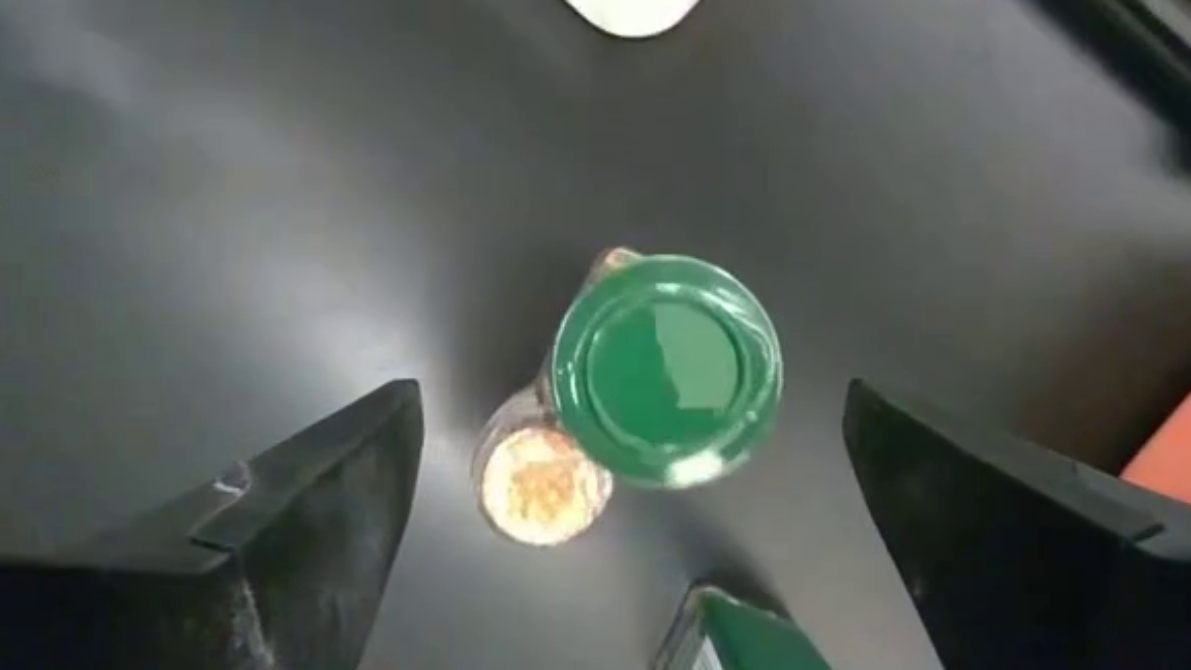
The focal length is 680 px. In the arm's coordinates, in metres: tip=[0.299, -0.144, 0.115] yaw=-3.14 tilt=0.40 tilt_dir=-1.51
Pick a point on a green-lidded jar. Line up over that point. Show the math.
Green-lidded jar: pixel (666, 371)
Spot straight below the gripper: (643, 402)
Gap right in the image ≈ 0.005 m
Gap up in the image ≈ 0.006 m
Image right, in the arm's axes = (cos(yaw), sin(yaw)) = (cos(-3.14), sin(-3.14)) = (-1.000, -0.002)
Image up, in the arm's axes = (-sin(yaw), cos(yaw)) = (0.002, -1.000)
Move = gap right × image right + gap up × image up = 0.005 × (-1.000, -0.002) + 0.006 × (0.002, -1.000) = (-0.005, -0.006) m
Target = tip + move = (0.299, -0.144) + (-0.005, -0.006) = (0.294, -0.150) m
Distance to move = √((-0.005)² + (-0.006)²) = 0.008 m
Lined up to begin with (within 0.02 m)? 0.008 < 0.02, so yes
